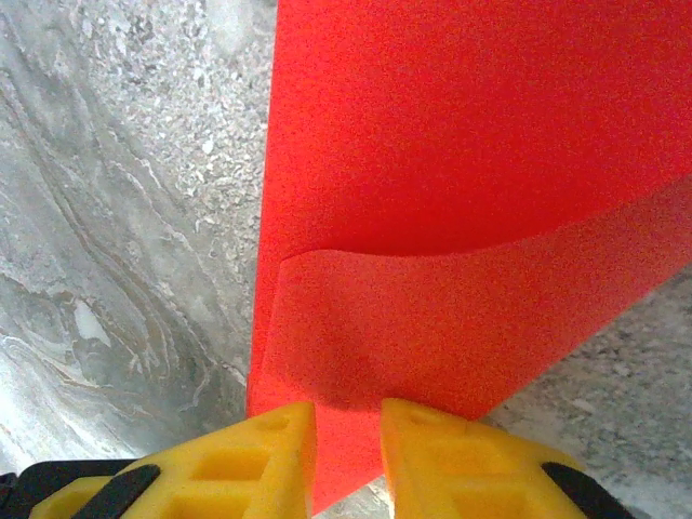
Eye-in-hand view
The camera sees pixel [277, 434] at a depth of 0.074 meters.
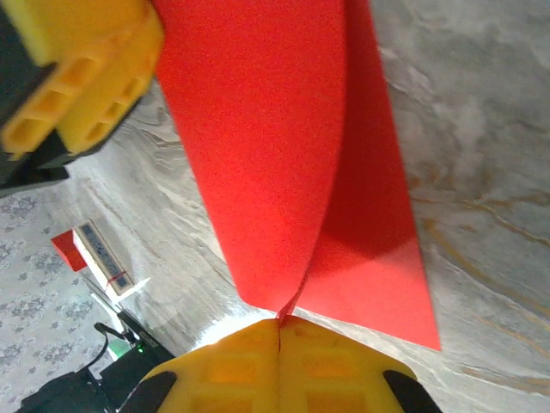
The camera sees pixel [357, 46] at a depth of 0.077 meters.
